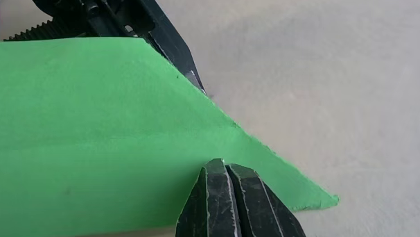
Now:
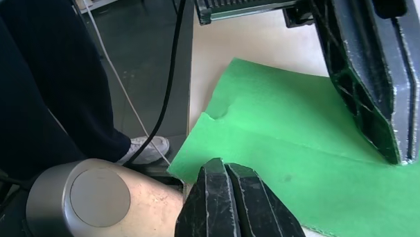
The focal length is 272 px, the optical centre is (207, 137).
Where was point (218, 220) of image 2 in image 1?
on the gripper
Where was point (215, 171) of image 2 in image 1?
on the gripper
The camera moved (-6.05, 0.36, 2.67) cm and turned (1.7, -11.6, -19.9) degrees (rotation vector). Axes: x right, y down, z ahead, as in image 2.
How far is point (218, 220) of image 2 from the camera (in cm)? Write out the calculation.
Match in image 1: it moves with the camera, so can't triangulate
Estimated depth ≈ 6.1 cm
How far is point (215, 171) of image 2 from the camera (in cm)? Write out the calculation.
Match in image 1: it moves with the camera, so can't triangulate
Estimated depth ≈ 7.9 cm
